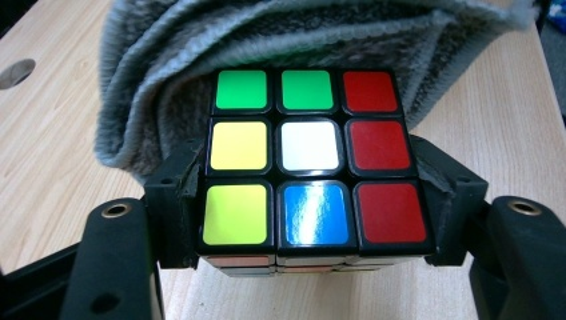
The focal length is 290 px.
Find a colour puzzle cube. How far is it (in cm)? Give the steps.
Pixel: (315, 208)
Edge pixels: (204, 172), (417, 172)
Span in the image = 417 - 204 = 213 px
Actual span ≈ 6.0 cm
Depth = focal length · actual span / span in the image = 290 · 6.0 / 213 = 8.2 cm
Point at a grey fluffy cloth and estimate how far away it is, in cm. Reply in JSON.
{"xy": [174, 39], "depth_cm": 9.8}
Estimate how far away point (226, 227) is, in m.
0.076
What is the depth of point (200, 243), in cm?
7.5
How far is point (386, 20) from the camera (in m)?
0.100
